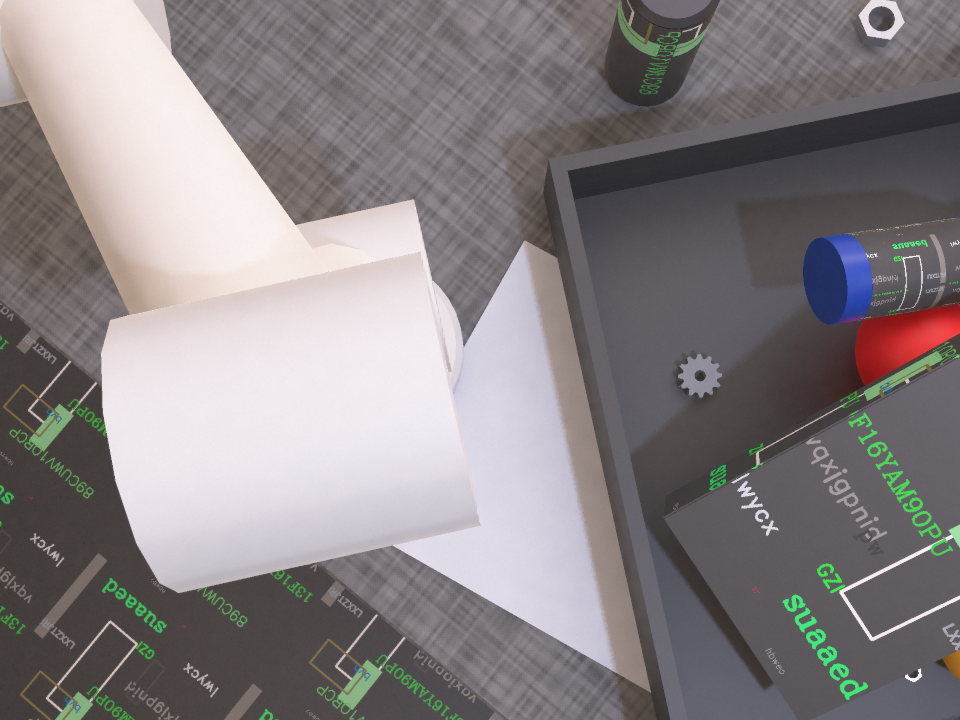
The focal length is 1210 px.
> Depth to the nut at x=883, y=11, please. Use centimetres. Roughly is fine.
78
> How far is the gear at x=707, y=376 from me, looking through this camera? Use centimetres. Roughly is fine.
75
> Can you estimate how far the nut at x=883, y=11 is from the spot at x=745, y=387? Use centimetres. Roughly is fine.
26
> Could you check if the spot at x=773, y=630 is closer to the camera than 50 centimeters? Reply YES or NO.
NO.
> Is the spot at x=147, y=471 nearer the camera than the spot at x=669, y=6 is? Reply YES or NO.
YES.
